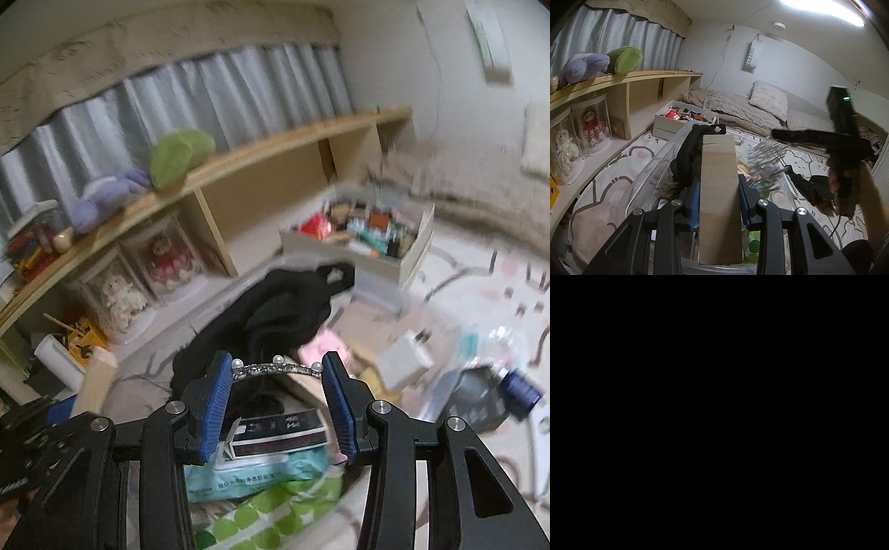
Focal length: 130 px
1. What's the straight distance from the spot at pixel 706,173 over to the spot at pixel 721,241?
A: 5.9 cm B: 12.5 cm C: 26.2 cm
A
2. please estimate depth for the spot at pixel 740,191
A: 5.8 cm B: 9.6 cm
B
3. Depth-wise, the spot at pixel 818,180 or the spot at pixel 671,71: which comes first?
A: the spot at pixel 818,180 B: the spot at pixel 671,71
A
4. Depth of the spot at pixel 706,173 from the viewer?
A: 18.9 cm B: 11.1 cm
B
5. From where this photo was taken, how far away is the spot at pixel 791,48?
A: 91.6 cm B: 349.9 cm C: 179.0 cm
A
6. Distance of the spot at pixel 735,104 from the lens?
A: 96.3 cm B: 50.0 cm
A
7. please estimate depth for the spot at pixel 721,241
A: 3.9 cm B: 7.6 cm
B
8. Let me check the distance from the spot at pixel 791,48 to the spot at pixel 740,191.
A: 152.3 cm B: 240.4 cm
A
